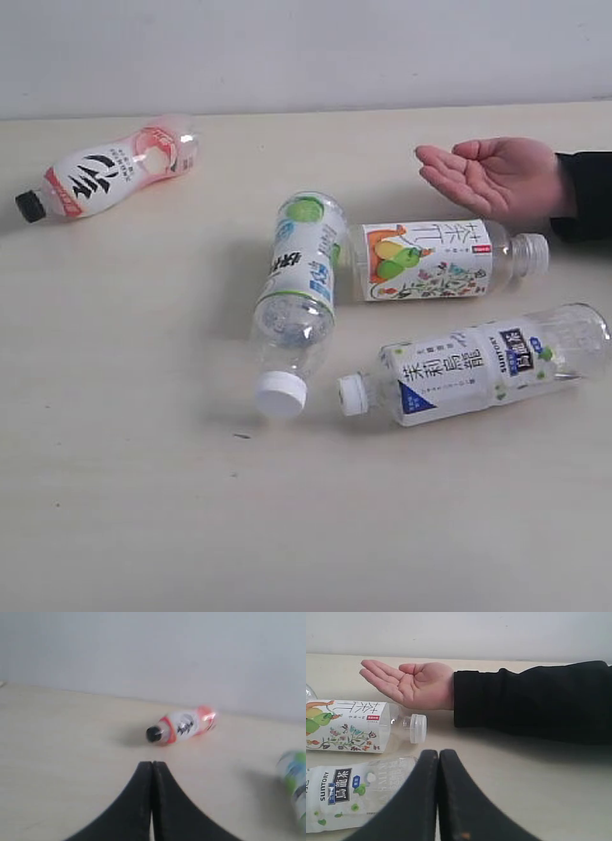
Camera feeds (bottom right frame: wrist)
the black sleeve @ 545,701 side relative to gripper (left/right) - right
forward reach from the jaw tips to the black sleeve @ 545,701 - 223 mm
